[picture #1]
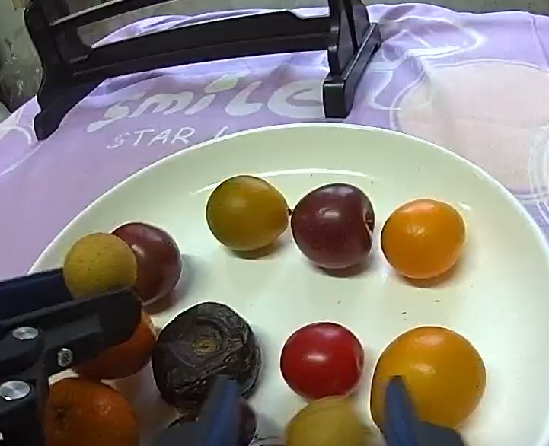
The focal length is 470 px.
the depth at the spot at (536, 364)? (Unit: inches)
5.5
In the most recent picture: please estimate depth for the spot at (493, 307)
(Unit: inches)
7.0
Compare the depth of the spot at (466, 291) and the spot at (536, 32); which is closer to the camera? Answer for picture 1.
spot at (466, 291)
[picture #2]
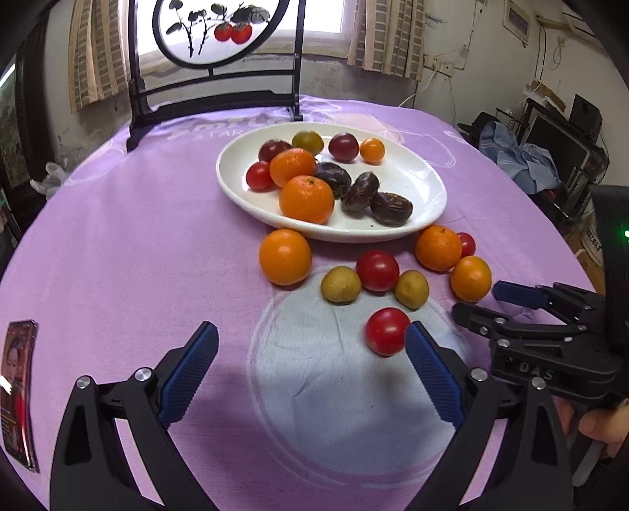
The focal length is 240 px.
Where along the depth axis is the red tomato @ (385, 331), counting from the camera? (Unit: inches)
5.3
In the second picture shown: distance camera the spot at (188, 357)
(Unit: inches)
3.2
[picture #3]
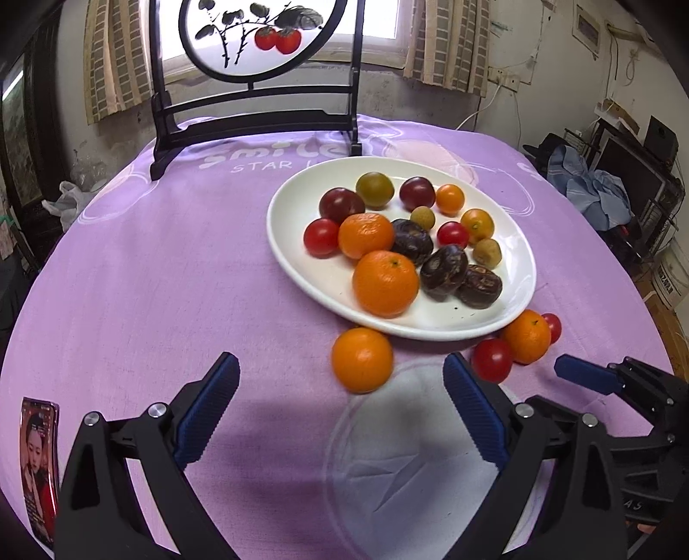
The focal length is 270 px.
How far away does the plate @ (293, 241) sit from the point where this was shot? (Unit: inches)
8.7
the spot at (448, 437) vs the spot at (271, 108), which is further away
spot at (271, 108)
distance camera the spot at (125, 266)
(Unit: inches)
8.1
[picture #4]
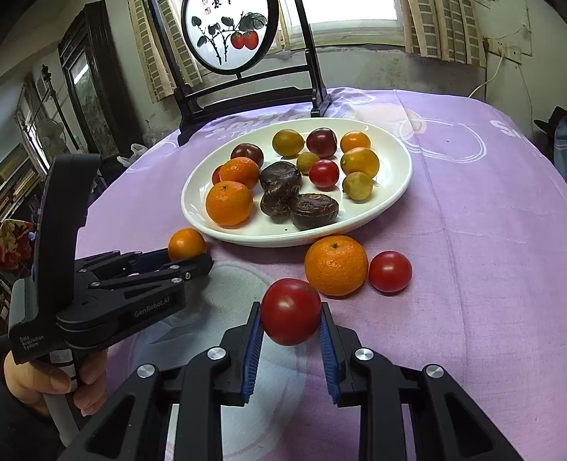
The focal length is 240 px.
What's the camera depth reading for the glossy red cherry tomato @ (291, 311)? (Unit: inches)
4.1
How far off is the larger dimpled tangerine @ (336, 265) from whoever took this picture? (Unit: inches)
5.7
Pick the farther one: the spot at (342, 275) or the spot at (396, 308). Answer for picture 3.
spot at (342, 275)
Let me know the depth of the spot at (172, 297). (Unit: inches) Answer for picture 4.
5.0
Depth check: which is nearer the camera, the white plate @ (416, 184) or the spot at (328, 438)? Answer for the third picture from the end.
spot at (328, 438)
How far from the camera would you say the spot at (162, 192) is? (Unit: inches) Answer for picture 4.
13.7
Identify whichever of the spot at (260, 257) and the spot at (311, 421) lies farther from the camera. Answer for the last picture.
spot at (260, 257)
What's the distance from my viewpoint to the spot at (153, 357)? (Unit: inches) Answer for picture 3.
6.1
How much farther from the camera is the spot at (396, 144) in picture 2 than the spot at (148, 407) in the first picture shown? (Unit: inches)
4.9
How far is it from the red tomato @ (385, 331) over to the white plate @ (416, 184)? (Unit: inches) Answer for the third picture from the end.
8.4
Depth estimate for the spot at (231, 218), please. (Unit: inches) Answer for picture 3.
10.3
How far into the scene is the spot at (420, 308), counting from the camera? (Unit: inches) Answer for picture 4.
5.4
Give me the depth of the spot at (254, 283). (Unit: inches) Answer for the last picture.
7.3
